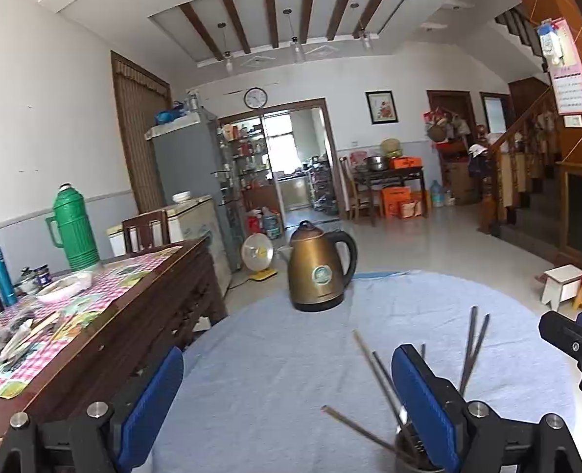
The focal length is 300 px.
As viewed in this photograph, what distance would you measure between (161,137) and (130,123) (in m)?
0.432

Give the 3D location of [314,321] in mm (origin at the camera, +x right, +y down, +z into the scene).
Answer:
(59, 217, 746)

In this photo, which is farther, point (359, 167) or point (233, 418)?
point (359, 167)

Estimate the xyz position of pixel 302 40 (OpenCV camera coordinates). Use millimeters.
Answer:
(173, -2727, 3523)

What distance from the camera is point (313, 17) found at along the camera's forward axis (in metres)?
2.982

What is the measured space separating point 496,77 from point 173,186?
598.3cm

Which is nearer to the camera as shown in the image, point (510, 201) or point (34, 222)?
point (34, 222)

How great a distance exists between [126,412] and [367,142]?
5060mm

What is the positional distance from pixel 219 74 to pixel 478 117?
4.593 m

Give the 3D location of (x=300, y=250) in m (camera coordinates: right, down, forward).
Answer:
(0.026, 0.038, 0.793)

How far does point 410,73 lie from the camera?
435.9 centimetres

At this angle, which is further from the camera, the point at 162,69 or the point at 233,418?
the point at 162,69

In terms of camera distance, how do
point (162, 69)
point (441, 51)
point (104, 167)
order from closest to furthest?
point (104, 167)
point (162, 69)
point (441, 51)

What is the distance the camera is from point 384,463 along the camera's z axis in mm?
308

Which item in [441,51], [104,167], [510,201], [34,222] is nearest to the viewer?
[34,222]

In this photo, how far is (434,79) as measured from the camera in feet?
14.302

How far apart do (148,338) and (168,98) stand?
399.4cm

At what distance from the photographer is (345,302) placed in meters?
0.814

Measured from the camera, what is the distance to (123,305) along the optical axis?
52.6 centimetres

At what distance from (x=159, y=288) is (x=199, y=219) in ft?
5.589

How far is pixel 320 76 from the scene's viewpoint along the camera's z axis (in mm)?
4426

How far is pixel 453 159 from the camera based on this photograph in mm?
4646

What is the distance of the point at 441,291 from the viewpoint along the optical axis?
29.64 inches
